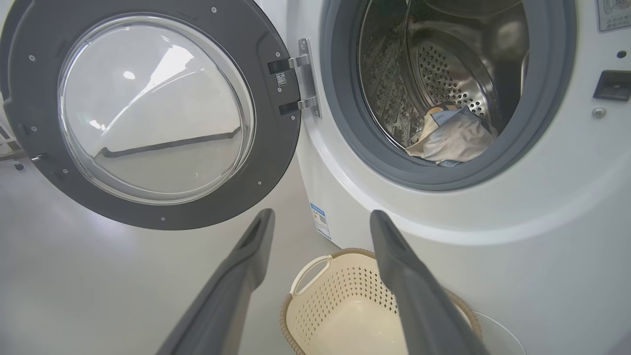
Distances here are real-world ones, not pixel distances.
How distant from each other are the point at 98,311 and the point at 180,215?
0.438 metres

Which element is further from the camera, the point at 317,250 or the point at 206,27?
the point at 317,250

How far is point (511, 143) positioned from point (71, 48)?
586mm

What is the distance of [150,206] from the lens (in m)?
0.468

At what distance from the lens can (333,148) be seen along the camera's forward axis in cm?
51.9

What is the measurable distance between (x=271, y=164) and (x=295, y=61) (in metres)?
0.201

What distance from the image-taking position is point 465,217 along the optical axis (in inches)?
13.38

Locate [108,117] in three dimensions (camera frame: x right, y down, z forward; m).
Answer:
(-0.315, -0.123, 0.359)

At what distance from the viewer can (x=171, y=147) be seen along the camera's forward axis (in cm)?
41.1

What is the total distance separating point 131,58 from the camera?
33.7cm

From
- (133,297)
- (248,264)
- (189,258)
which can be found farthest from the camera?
(189,258)

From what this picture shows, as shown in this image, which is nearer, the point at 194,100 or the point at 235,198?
the point at 194,100

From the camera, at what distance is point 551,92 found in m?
0.207

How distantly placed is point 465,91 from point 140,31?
0.673 meters

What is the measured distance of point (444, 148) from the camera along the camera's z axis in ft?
1.299

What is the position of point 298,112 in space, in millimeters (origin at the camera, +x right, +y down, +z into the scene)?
(-33, -171, 487)

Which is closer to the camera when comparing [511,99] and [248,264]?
[248,264]

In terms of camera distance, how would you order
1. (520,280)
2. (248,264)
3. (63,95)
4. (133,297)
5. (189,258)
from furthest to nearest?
(189,258)
(133,297)
(63,95)
(520,280)
(248,264)

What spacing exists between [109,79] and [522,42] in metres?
0.736

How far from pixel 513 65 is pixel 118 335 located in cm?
109.8

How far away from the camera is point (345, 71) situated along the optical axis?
44.1cm

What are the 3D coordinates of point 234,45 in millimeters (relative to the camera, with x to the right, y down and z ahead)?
(-131, -249, 389)

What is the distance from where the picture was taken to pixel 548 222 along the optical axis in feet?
0.801
